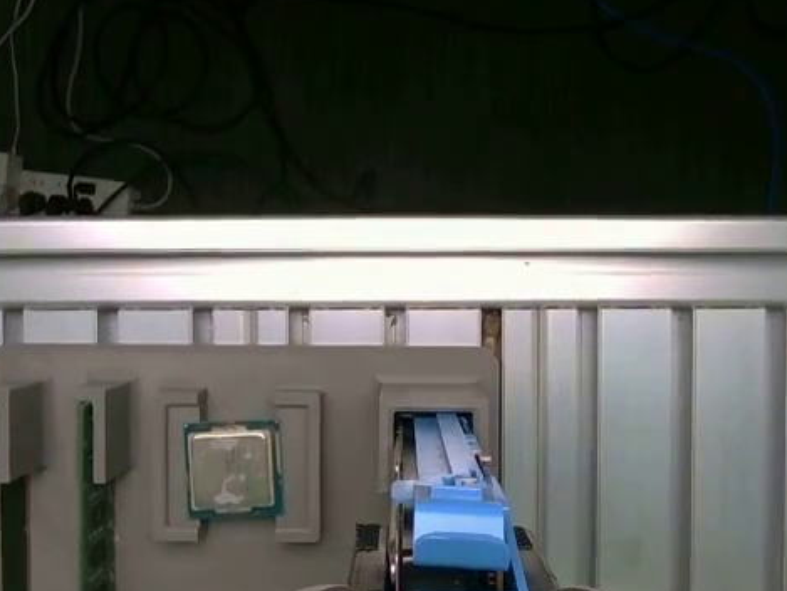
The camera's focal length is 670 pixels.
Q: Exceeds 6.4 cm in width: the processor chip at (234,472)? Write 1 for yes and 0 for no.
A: 0
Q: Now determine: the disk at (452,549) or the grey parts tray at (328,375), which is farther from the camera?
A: The grey parts tray
